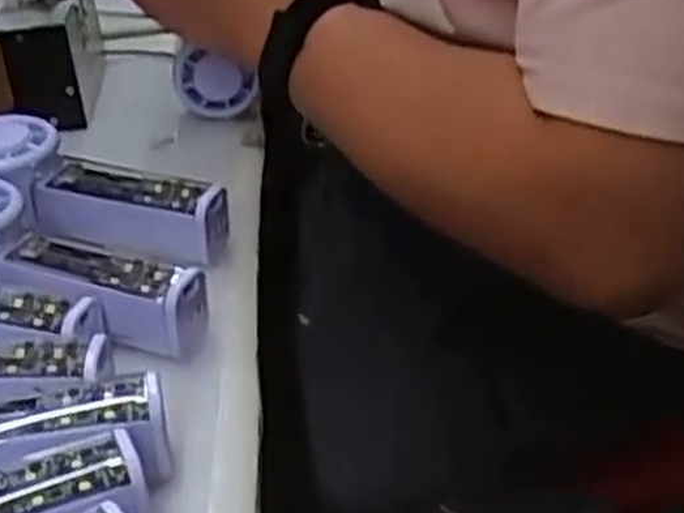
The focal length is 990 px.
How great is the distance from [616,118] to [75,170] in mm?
283

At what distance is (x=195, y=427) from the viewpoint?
15.93 inches

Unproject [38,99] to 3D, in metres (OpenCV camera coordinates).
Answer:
(-0.211, -0.109, 0.677)

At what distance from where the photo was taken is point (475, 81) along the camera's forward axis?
49.5cm

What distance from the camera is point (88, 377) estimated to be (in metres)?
0.38

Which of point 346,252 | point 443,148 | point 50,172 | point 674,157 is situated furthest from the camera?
point 346,252

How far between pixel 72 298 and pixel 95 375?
0.06 meters

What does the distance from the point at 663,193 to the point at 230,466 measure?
0.21 meters

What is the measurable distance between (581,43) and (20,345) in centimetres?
25.9

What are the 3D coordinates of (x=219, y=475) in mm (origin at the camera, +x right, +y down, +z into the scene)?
(-48, 86, 384)

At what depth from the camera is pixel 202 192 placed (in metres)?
0.52

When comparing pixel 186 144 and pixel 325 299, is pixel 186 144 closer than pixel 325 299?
Yes

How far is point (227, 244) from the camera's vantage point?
1.736 feet

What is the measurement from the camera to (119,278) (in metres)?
0.44

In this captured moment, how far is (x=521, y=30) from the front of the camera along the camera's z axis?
419mm

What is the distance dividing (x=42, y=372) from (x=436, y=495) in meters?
0.29

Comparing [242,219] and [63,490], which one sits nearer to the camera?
[63,490]

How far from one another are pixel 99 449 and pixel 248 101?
36.0 centimetres

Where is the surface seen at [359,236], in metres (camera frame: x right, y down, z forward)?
(0.013, -0.014, 0.725)

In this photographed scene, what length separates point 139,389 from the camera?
0.38m

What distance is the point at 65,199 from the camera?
20.43 inches

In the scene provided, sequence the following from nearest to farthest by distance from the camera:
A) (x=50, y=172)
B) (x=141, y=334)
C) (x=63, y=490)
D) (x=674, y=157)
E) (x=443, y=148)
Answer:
(x=63, y=490), (x=674, y=157), (x=141, y=334), (x=50, y=172), (x=443, y=148)
